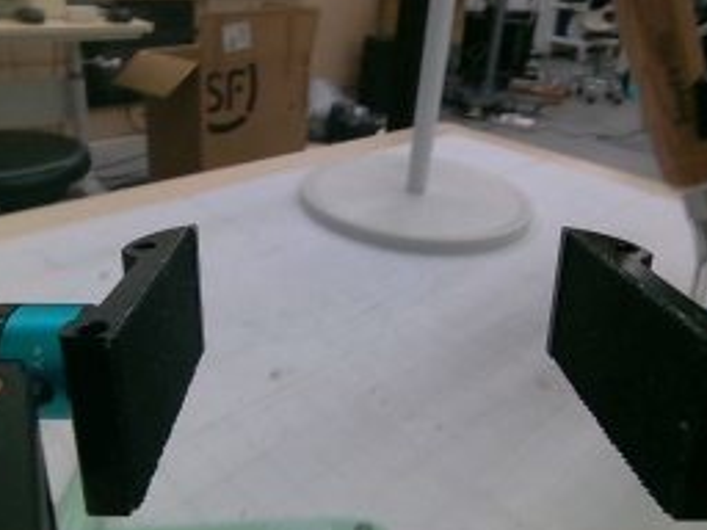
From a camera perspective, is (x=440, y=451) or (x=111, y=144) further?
(x=111, y=144)

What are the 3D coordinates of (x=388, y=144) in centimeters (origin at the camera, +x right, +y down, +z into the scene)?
(4.3, -15.3, 76.0)

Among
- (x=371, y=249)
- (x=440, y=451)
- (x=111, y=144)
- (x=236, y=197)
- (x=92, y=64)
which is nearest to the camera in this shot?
(x=440, y=451)

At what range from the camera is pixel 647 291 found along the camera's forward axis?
0.079 metres

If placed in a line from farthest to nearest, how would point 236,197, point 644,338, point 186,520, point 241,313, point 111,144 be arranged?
point 111,144 > point 236,197 > point 241,313 > point 186,520 > point 644,338

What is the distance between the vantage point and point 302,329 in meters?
0.359

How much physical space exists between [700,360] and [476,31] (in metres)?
3.768

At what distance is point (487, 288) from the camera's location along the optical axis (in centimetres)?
42.4

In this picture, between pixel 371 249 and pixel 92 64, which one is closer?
pixel 371 249

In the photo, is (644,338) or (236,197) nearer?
(644,338)

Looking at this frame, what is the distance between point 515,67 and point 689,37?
3.772m

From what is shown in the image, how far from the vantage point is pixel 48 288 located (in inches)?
14.76

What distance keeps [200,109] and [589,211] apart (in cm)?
141.8

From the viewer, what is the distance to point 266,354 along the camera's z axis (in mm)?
336

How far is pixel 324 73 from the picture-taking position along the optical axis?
332.6 centimetres

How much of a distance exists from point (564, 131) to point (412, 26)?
2.102 metres

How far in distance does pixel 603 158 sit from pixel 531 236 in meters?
2.699

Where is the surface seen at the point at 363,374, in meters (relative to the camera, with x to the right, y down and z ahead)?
(0.005, 0.059, 0.328)

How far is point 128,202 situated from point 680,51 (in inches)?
16.84

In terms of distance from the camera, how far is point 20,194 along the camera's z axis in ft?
3.643

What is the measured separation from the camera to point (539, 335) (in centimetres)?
37.8

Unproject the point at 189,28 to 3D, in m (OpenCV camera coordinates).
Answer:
(-0.768, -1.102, 2.708)

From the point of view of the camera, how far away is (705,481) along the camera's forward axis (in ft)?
0.238
